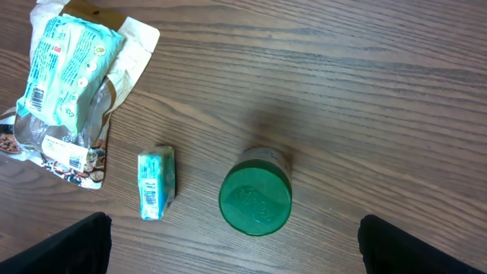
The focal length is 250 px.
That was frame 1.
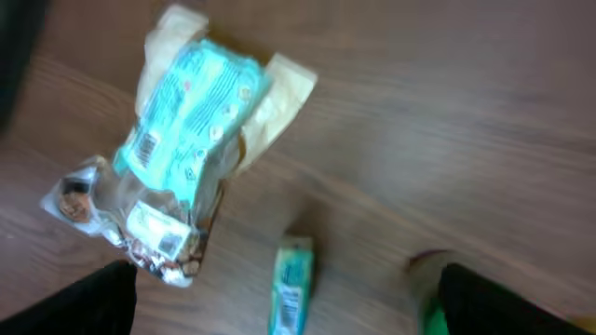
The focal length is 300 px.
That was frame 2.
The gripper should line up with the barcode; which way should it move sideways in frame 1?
Left.
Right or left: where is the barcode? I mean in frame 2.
Left.
